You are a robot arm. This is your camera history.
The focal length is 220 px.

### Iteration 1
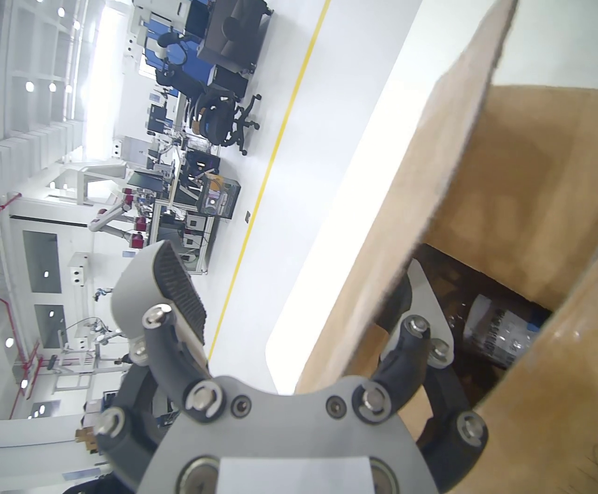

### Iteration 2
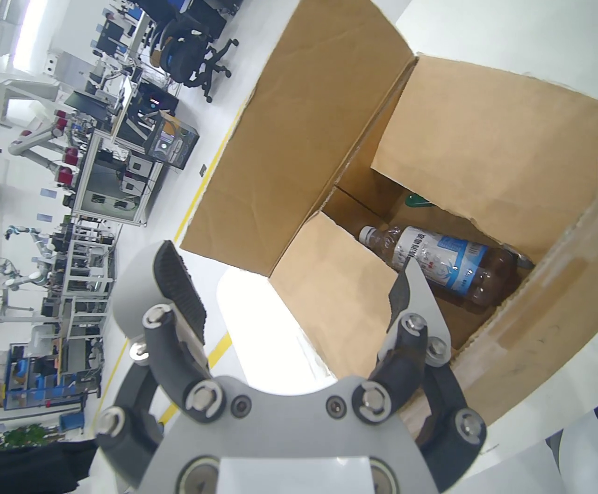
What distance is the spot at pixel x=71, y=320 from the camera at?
Its depth is about 3.73 m.

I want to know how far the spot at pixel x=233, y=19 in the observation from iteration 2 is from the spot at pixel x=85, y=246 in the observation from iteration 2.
Around 4.78 m, point to point.

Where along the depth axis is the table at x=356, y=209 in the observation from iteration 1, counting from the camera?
Around 0.42 m.

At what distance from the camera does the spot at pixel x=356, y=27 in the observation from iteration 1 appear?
The spot at pixel x=356, y=27 in the observation from iteration 1 sits about 1.36 m away.

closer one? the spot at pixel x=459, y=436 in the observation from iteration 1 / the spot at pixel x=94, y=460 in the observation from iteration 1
It's the spot at pixel x=459, y=436 in the observation from iteration 1.

